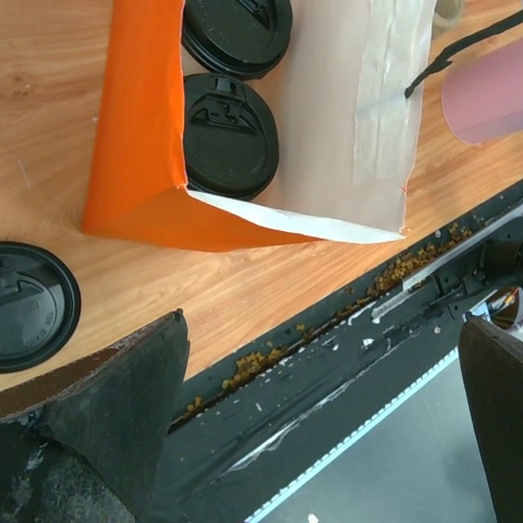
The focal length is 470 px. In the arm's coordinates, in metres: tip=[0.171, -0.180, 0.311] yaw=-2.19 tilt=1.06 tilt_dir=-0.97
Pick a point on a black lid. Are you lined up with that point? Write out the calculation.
Black lid: at (2, 299)
Where the gripper would land if lowered vertically: (139, 303)
Offset right in the picture: about -0.097 m
Offset up in the picture: about 0.003 m
Picture right, in the arm's axes = (cos(yaw), sin(yaw)) = (cos(-2.19), sin(-2.19)) = (-0.580, -0.814)
Picture up, in the arm's axes = (-sin(yaw), cos(yaw)) = (0.814, -0.580)
Move = offset right * picture right + offset up * picture up = -0.097 * (-0.580, -0.814) + 0.003 * (0.814, -0.580) = (0.059, 0.077) m
Target = tip + move = (0.171, -0.180) + (0.059, 0.077) = (0.230, -0.103) m
Length of the move = sqrt(0.059^2 + 0.077^2) = 0.097 m
Lined up (within 0.02 m)? 0.097 >= 0.02, so no
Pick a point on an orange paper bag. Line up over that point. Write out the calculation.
Orange paper bag: at (347, 117)
Where the gripper would land if lowered vertically: (139, 303)
Offset right in the picture: about 0.072 m
Offset up in the picture: about 0.111 m
Picture right, in the arm's axes = (cos(yaw), sin(yaw)) = (cos(-2.19), sin(-2.19)) = (-0.580, -0.814)
Picture up, in the arm's axes = (-sin(yaw), cos(yaw)) = (0.814, -0.580)
Move = offset right * picture right + offset up * picture up = 0.072 * (-0.580, -0.814) + 0.111 * (0.814, -0.580) = (0.049, -0.123) m
Target = tip + move = (0.171, -0.180) + (0.049, -0.123) = (0.220, -0.303) m
Length of the move = sqrt(0.049^2 + (-0.123)^2) = 0.132 m
Lined up to begin with (within 0.02 m)? 0.132 >= 0.02, so no
